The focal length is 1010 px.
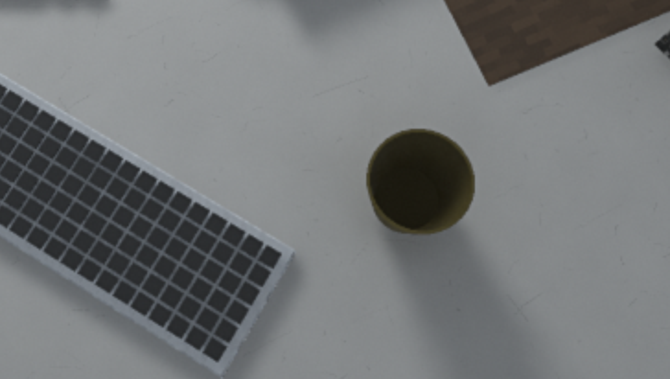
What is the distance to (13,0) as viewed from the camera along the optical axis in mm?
958

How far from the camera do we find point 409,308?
3.054 feet

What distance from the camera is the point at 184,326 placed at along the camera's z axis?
0.90 metres

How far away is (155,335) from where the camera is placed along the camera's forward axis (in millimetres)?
897

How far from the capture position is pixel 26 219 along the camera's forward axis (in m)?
0.91

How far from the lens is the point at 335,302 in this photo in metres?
0.93

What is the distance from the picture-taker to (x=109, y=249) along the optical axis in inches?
35.57

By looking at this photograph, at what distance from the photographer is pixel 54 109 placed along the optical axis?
3.041 feet
